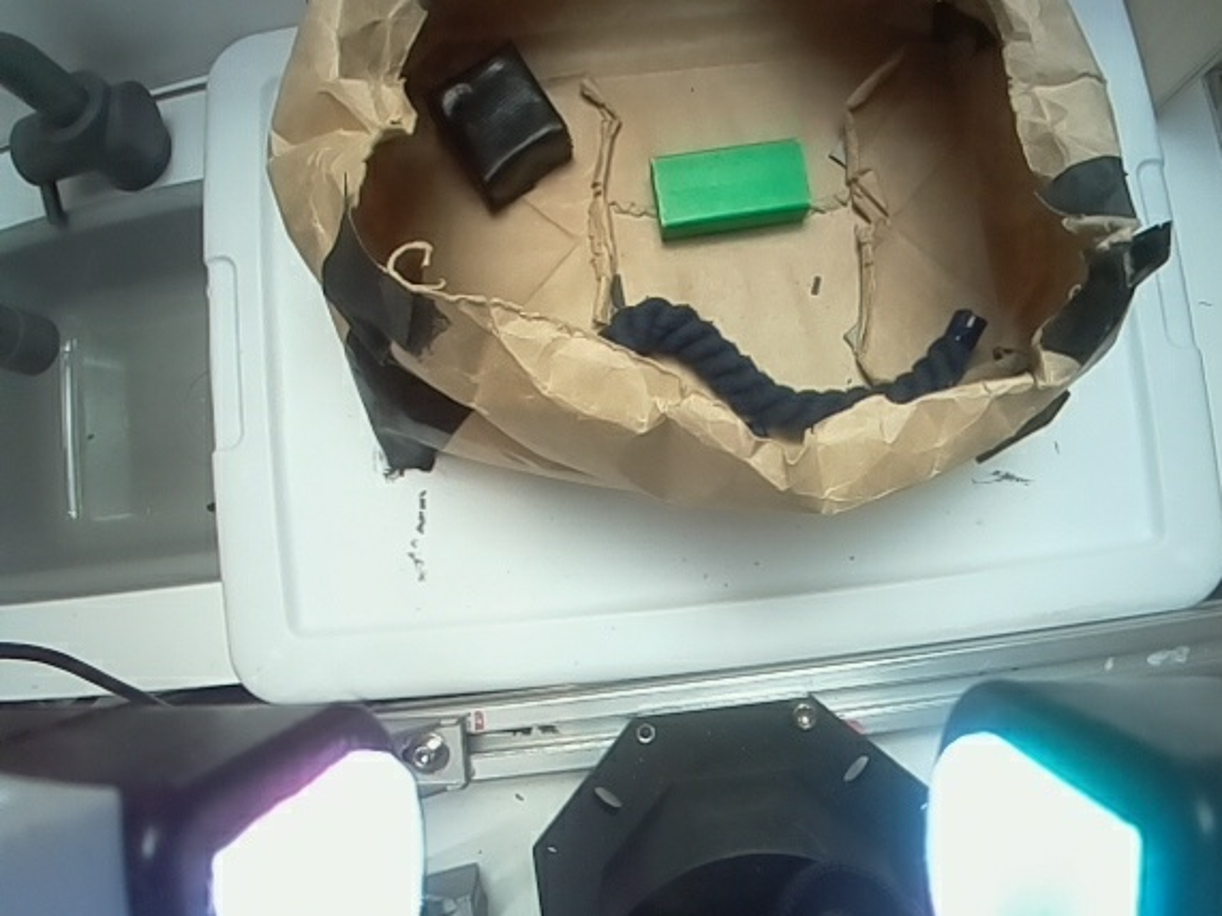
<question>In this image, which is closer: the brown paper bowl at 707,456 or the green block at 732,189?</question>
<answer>The brown paper bowl</answer>
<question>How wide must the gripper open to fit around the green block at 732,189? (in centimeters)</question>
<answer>Roughly 3.3 centimeters</answer>
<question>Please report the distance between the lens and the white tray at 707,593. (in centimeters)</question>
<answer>Roughly 28.5 centimeters</answer>
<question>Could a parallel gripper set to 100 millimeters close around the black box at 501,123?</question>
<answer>Yes</answer>
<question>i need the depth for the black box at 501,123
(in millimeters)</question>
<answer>Roughly 273 millimeters</answer>
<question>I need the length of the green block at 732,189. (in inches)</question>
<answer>Roughly 2.4 inches</answer>
